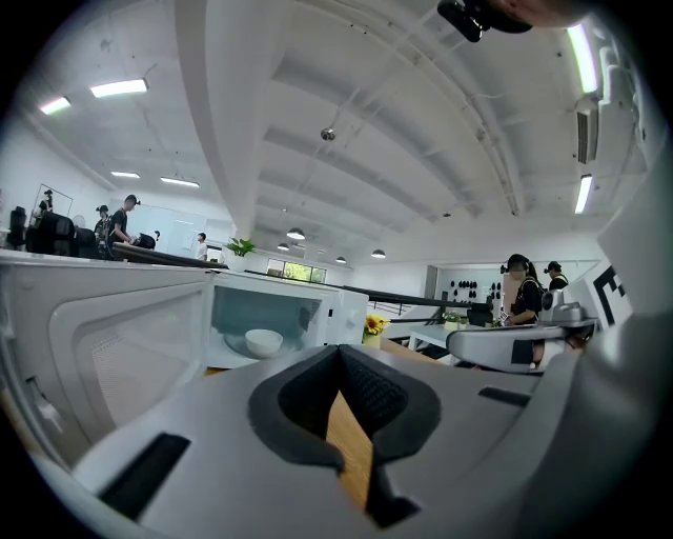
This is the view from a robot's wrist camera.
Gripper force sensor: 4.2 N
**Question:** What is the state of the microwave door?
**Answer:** Open

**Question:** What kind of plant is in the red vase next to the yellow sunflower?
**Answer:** No red vase is visible; the sunflower is in a pale yellow container.

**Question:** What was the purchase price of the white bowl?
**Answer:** The photo cannot show this.

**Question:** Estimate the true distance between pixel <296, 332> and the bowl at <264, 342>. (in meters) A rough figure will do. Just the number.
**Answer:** 0.2

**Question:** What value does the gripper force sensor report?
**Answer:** The gripper force sensor reports 4.2 N.

